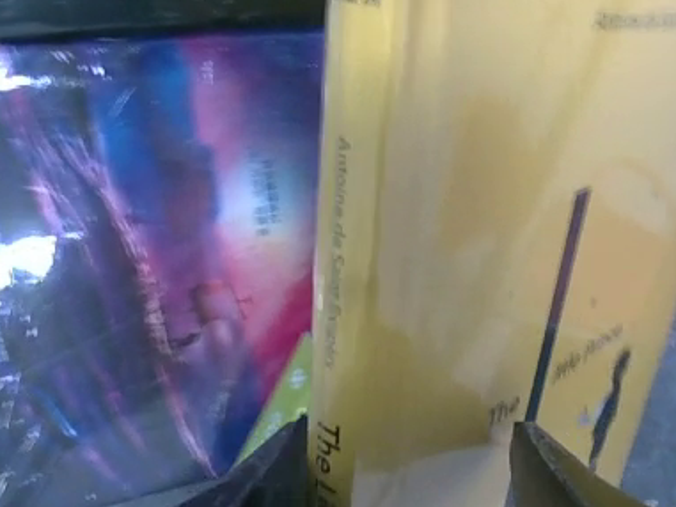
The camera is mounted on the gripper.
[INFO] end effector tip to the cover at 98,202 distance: 128 mm
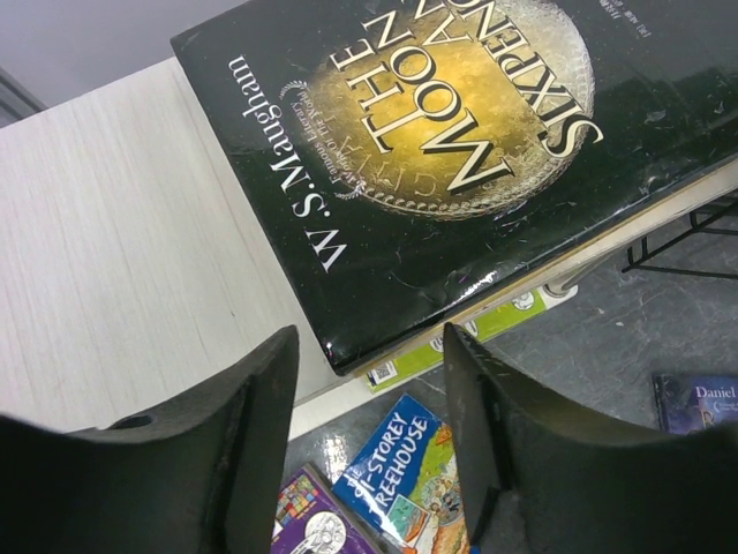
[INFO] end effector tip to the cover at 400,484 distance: 381 mm
